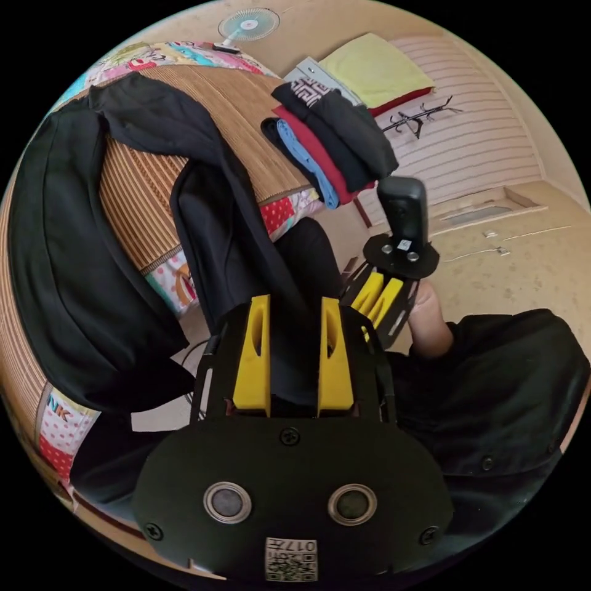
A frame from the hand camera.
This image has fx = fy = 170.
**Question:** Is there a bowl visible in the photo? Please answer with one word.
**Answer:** No

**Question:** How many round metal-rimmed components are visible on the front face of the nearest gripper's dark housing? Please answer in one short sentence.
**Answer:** There are two round metal-rimmed components.

**Question:** Estimate the camera's range to the bed at (280, 212). No need to be exact.
**Answer:** Roughly 16in.

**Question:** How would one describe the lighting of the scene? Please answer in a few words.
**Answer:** Adequate, fairly soft indoor lighting.

